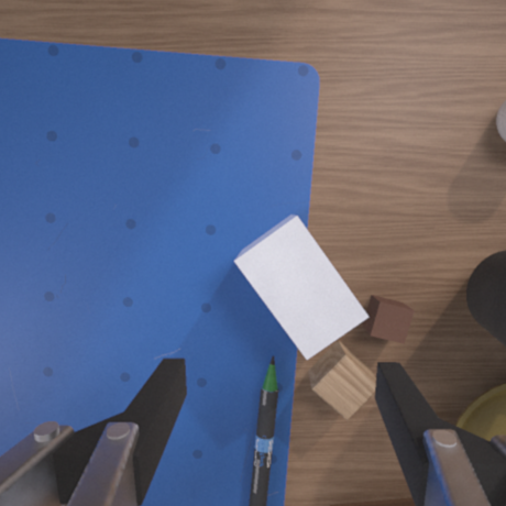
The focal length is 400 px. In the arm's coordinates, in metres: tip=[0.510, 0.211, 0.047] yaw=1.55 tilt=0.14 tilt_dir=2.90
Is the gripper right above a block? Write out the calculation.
Block: pixel (300, 286)
Spot straight below the gripper: (275, 297)
Gap right in the image ≈ 0.011 m
Gap up in the image ≈ 0.016 m
Image right, in the arm's axes = (cos(yaw), sin(yaw)) = (cos(1.55), sin(1.55)) = (0.021, 1.000)
Image up, in the arm's axes = (-sin(yaw), cos(yaw)) = (-1.000, 0.021)
Move = gap right × image right + gap up × image up = 0.011 × (0.021, 1.000) + 0.016 × (-1.000, 0.021) = (-0.016, 0.011) m
Goal = tip + move = (0.510, 0.211) + (-0.016, 0.011) = (0.494, 0.222) m
Distance to move = √((-0.016)² + 0.011²) = 0.019 m
Lined up (within 0.02 m)? 0.019 < 0.02, so yes
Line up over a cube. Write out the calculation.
Cube: pixel (387, 319)
Spot straight below the gripper: (275, 297)
Gap right in the image ≈ 0.060 m
Gap up in the image ≈ -0.008 m
Image right, in the arm's axes = (cos(yaw), sin(yaw)) = (cos(1.55), sin(1.55)) = (0.021, 1.000)
Image up, in the arm's axes = (-sin(yaw), cos(yaw)) = (-1.000, 0.021)
Move = gap right × image right + gap up × image up = 0.060 × (0.021, 1.000) + (-0.008) × (-1.000, 0.021) = (0.009, 0.060) m
Goal = tip + move = (0.510, 0.211) + (0.009, 0.060) = (0.519, 0.271) m
Distance to move = √(0.009² + 0.060²) = 0.061 m
Already lined up (within 0.02 m)? 0.061 ≥ 0.02, so no
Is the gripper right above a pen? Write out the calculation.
Pen: pixel (264, 443)
Spot straight below the gripper: (275, 297)
Gap right in the image ≈ -0.005 m
Gap up in the image ≈ -0.083 m
Image right, in the arm's axes = (cos(yaw), sin(yaw)) = (cos(1.55), sin(1.55)) = (0.021, 1.000)
Image up, in the arm's axes = (-sin(yaw), cos(yaw)) = (-1.000, 0.021)
Move = gap right × image right + gap up × image up = -0.005 × (0.021, 1.000) + (-0.083) × (-1.000, 0.021) = (0.083, -0.007) m
Goal = tip + move = (0.510, 0.211) + (0.083, -0.007) = (0.593, 0.204) m
Distance to move = √(0.083² + (-0.007)²) = 0.083 m
Lined up (within 0.02 m)? 0.083 ≥ 0.02, so no
